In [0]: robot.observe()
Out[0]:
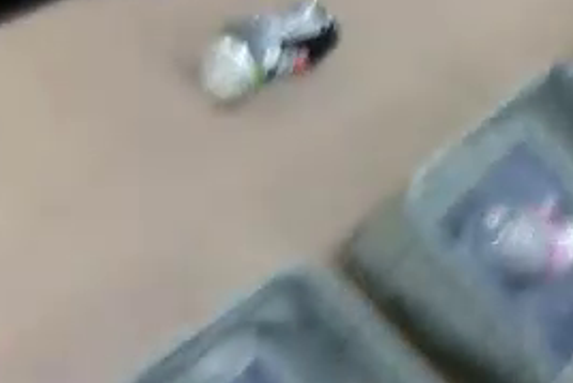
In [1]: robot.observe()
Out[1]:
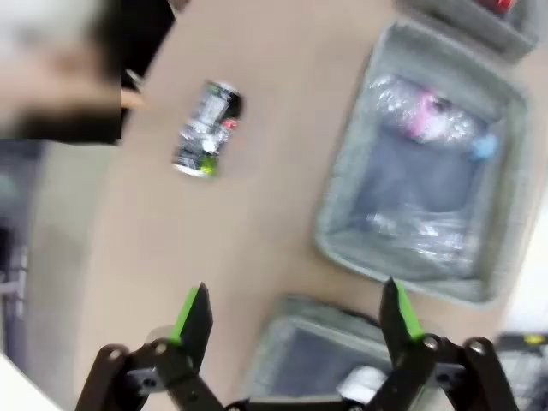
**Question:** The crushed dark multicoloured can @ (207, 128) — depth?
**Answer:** Around 34.2 centimeters.

